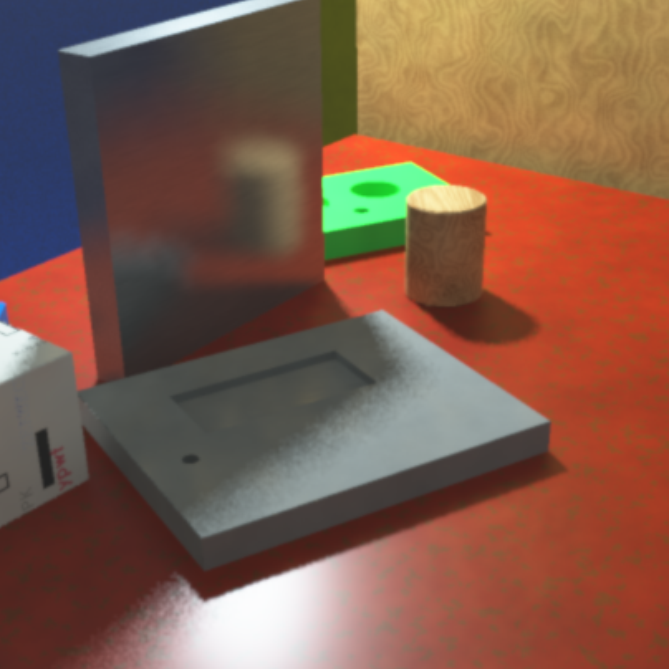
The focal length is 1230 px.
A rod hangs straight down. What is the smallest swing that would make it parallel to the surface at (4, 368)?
90°
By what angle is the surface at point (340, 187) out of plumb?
90°
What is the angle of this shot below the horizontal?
26°
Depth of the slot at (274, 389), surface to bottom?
0.006 metres
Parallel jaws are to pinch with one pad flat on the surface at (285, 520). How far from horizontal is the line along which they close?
1°
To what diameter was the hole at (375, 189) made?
0.042 metres
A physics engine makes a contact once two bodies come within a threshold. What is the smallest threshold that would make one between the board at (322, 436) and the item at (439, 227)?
0.057 metres
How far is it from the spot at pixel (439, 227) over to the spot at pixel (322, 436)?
0.225 metres
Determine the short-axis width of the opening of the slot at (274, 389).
0.050 metres
